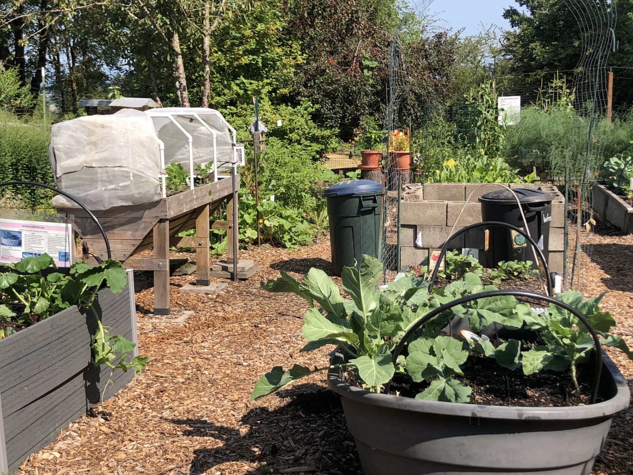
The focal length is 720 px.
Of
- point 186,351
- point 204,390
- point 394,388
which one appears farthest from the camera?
point 186,351

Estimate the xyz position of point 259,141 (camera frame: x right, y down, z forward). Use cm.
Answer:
(-70, -117, 884)

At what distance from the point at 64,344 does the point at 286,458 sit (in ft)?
3.97

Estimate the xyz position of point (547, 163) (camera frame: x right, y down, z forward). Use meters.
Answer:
(3.94, -1.26, 12.23)

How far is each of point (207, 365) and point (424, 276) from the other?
59.8 inches

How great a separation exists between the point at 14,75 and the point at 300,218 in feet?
37.6

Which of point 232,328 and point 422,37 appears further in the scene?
point 422,37

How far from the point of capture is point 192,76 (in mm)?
13919

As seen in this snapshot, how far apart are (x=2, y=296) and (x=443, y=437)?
2.62 m

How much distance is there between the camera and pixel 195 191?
6.24 meters

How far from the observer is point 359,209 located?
670cm

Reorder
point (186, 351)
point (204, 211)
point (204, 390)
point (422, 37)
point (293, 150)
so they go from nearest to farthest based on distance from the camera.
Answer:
point (204, 390)
point (186, 351)
point (204, 211)
point (293, 150)
point (422, 37)

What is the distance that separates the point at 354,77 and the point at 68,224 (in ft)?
38.4

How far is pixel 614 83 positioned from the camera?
66.7 feet

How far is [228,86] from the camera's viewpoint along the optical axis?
13392mm

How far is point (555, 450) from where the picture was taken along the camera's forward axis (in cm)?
242

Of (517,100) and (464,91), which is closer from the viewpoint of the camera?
(517,100)

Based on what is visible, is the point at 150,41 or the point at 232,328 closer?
the point at 232,328

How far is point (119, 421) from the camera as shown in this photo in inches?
145

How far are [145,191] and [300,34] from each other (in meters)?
10.5

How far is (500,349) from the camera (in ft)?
9.16

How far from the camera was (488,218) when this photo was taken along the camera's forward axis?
20.8ft

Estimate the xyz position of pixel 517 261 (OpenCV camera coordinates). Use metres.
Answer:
(1.59, 0.19, 5.69)
